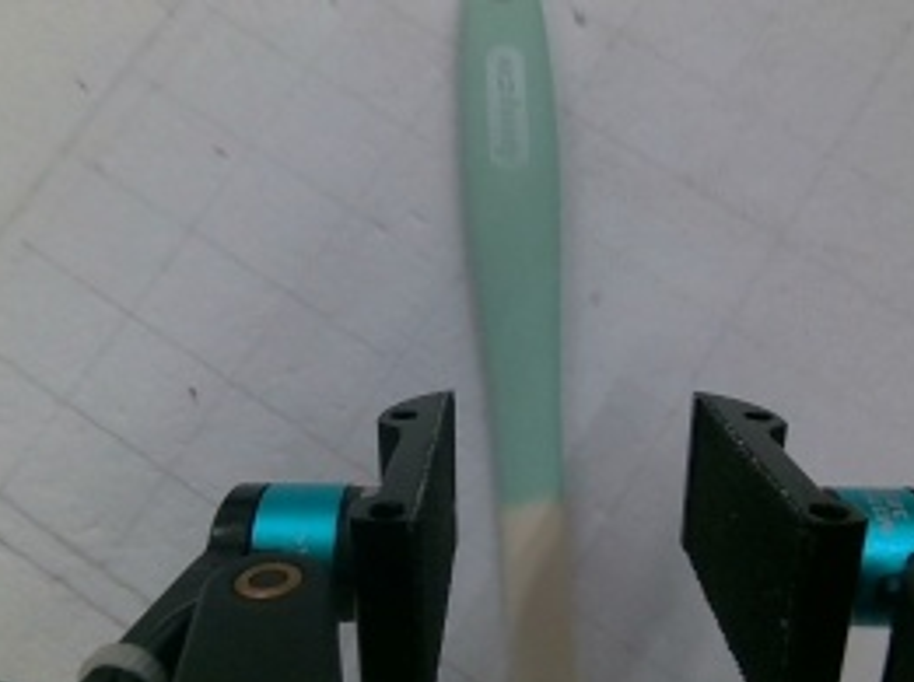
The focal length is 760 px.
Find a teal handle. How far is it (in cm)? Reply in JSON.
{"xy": [509, 113], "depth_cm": 14.8}
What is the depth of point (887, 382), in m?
0.140
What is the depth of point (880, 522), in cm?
8.0
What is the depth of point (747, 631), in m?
0.088
